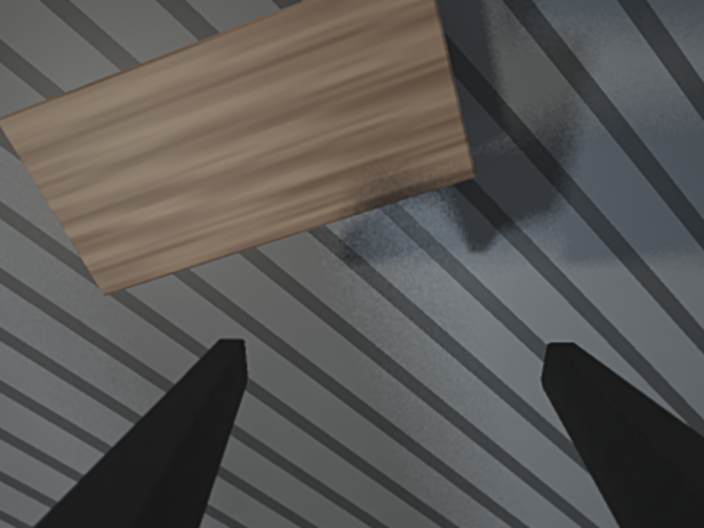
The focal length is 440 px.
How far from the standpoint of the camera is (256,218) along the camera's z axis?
0.107m

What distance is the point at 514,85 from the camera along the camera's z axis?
0.137 m

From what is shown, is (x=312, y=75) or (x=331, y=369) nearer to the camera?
(x=312, y=75)

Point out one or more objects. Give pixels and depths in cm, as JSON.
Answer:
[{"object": "block", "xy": [252, 133], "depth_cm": 10.0}]

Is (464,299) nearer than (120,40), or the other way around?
(120,40)

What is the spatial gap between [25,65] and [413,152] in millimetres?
124

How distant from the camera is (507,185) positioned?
0.149 meters

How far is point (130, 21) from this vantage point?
129 millimetres

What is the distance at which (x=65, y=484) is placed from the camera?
0.203 m

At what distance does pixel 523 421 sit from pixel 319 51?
0.170 m

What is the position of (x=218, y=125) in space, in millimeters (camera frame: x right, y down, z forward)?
(-30, -32, 99)

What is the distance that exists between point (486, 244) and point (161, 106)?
11.3 centimetres

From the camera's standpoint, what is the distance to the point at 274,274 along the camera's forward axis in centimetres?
16.2

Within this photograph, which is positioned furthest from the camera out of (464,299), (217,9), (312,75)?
(464,299)

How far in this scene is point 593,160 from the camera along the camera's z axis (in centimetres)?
14.6

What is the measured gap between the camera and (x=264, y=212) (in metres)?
0.107

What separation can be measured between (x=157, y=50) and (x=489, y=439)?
0.196 m

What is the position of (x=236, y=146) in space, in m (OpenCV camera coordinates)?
(-0.027, -0.027, 0.101)
